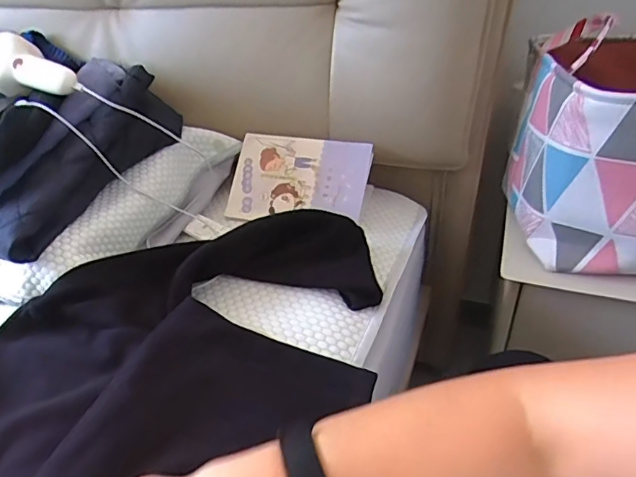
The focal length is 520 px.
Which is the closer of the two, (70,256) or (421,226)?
(70,256)

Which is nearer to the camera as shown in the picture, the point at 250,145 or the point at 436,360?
the point at 250,145

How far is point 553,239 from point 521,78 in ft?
1.020

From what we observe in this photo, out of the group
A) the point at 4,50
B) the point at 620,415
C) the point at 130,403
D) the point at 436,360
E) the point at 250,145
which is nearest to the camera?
the point at 620,415

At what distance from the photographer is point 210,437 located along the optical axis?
47.1 cm

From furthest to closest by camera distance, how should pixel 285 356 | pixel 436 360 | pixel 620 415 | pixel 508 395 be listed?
1. pixel 436 360
2. pixel 285 356
3. pixel 508 395
4. pixel 620 415

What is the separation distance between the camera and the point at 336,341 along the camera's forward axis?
57.2cm

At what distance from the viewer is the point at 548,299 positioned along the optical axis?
0.691 meters

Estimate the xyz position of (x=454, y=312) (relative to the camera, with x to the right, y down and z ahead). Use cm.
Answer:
(31.7, 17.3, 124.6)

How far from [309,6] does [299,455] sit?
0.598 m

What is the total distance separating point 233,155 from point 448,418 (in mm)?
598

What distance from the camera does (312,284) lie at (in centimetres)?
63.3

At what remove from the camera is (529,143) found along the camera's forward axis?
2.287ft

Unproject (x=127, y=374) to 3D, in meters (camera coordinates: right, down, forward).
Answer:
(-0.184, 0.131, 0.488)

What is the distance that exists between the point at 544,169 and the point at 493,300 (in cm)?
60.4

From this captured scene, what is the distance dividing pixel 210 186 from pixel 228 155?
0.060 meters

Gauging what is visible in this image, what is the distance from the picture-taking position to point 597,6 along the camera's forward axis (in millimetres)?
682

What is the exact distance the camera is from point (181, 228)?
73.2 cm

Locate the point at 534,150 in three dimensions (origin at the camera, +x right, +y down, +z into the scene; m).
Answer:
(0.273, -0.112, 0.681)

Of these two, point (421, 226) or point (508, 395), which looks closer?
point (508, 395)

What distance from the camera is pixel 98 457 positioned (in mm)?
438

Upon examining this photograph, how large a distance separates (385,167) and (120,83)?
406 millimetres

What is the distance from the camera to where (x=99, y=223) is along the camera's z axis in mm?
633
